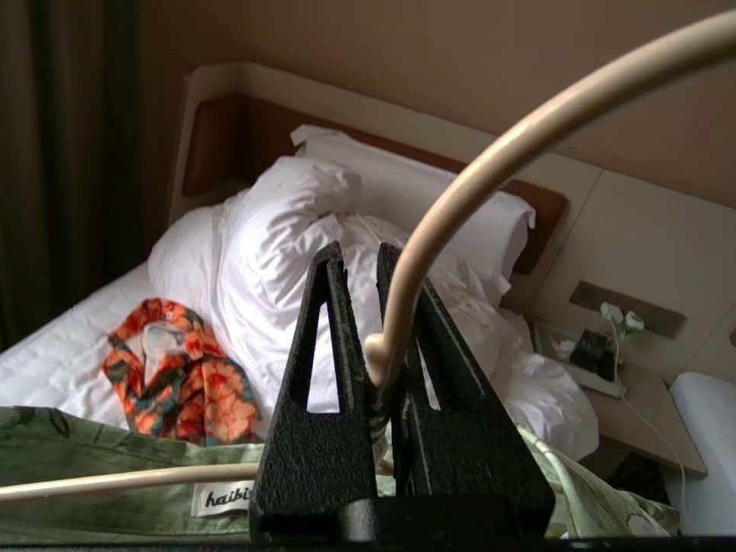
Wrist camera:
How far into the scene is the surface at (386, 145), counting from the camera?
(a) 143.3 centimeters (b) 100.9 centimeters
a
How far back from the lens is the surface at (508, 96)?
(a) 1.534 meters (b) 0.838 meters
a
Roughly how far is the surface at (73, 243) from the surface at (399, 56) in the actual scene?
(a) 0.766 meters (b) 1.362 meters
b
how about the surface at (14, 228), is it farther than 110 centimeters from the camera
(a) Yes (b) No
a
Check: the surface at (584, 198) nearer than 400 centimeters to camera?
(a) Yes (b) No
a
